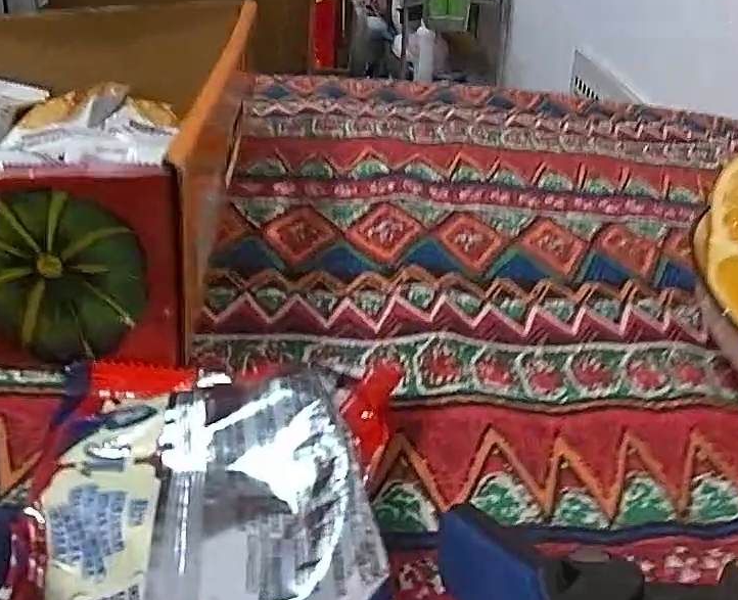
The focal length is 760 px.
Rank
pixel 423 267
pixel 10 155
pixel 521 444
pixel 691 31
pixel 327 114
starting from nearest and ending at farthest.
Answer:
pixel 521 444, pixel 423 267, pixel 10 155, pixel 327 114, pixel 691 31

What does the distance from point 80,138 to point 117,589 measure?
251 millimetres

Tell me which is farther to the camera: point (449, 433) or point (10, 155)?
point (10, 155)

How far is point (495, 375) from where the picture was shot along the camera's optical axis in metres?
0.235

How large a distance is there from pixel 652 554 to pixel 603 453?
0.037 meters

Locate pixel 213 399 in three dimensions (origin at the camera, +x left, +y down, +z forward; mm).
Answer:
(32, 20, 152)

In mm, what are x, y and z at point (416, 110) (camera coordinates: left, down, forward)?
(-30, -111, 441)

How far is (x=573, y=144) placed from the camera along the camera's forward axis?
41.8cm

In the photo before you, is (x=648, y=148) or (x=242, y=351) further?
(x=648, y=148)

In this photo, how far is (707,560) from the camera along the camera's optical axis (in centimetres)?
17.8

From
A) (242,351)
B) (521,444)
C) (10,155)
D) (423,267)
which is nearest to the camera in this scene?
(521,444)

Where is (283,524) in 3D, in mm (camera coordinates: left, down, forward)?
(14, 38, 125)

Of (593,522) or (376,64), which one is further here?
(376,64)

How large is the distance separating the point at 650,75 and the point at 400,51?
97.8 centimetres

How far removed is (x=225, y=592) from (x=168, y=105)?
322 mm

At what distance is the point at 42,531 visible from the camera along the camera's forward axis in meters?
0.130

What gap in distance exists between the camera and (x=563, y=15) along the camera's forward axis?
138.5 centimetres

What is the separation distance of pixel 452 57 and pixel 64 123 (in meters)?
1.647

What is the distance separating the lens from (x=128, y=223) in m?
0.190

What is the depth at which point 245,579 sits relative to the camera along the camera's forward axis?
0.117m

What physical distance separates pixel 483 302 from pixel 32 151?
21.3 cm

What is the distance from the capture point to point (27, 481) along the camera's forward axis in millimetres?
180

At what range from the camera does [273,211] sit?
32.0 centimetres
